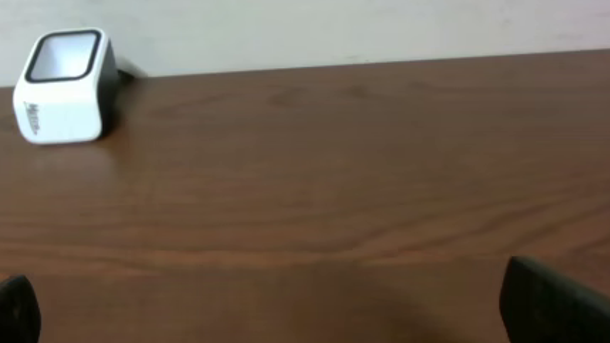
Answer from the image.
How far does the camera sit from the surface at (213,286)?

31.2 cm

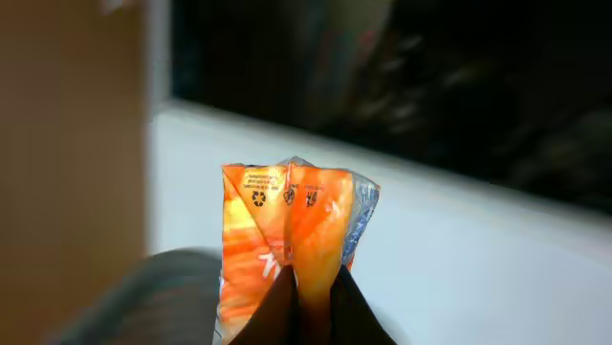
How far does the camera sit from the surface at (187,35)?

51.9 cm

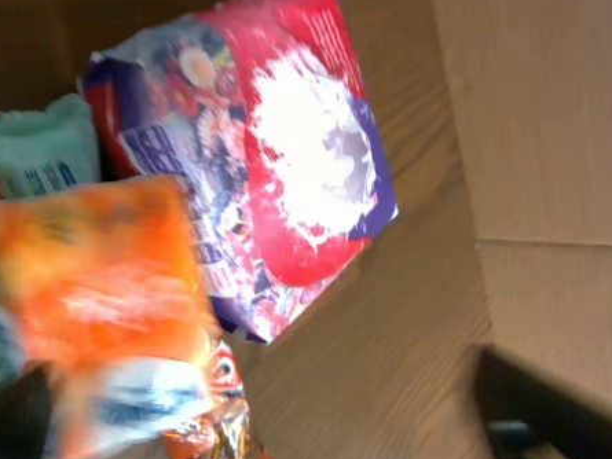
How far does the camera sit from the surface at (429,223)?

39.8 cm

